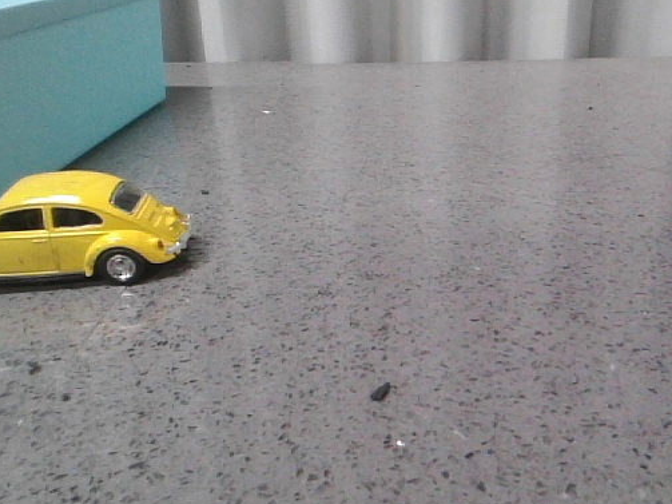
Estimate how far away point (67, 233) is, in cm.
26.8
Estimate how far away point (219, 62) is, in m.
0.725
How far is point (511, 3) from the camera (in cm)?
74.8
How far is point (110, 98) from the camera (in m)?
0.463
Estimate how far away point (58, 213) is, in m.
0.269
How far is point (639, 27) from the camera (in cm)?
74.0
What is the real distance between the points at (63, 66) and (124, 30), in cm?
9.2
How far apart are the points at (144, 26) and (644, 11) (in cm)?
52.4
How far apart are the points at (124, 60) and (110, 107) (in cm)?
4.4
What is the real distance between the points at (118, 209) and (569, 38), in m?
0.570
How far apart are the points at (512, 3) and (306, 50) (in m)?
0.240
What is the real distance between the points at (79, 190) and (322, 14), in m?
0.483
